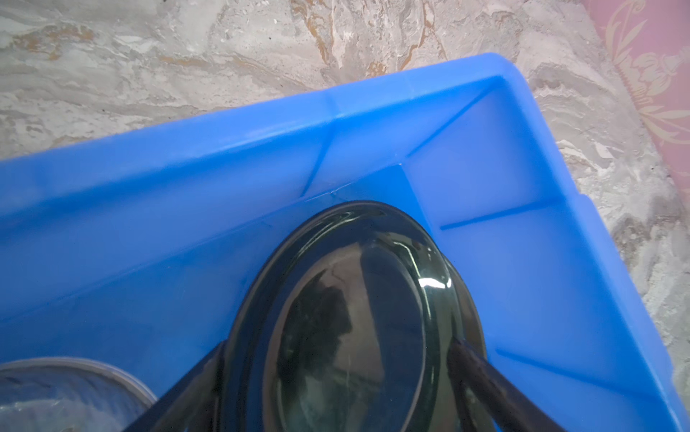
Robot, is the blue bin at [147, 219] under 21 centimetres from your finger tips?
yes
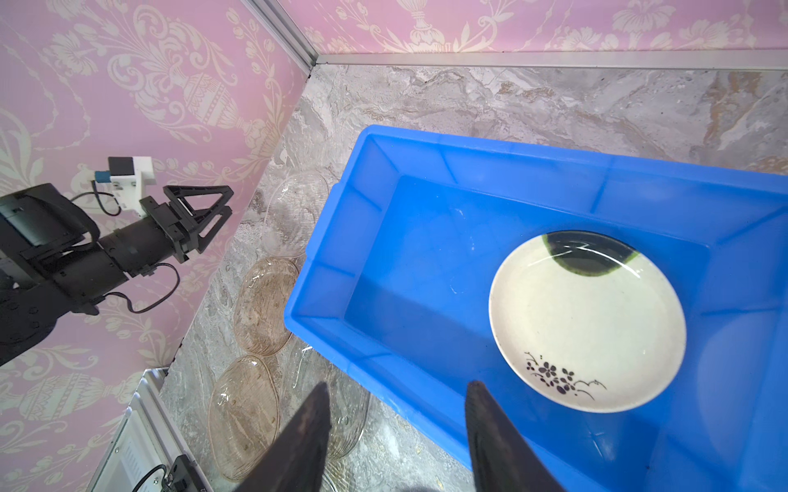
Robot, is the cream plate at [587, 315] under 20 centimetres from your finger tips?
no
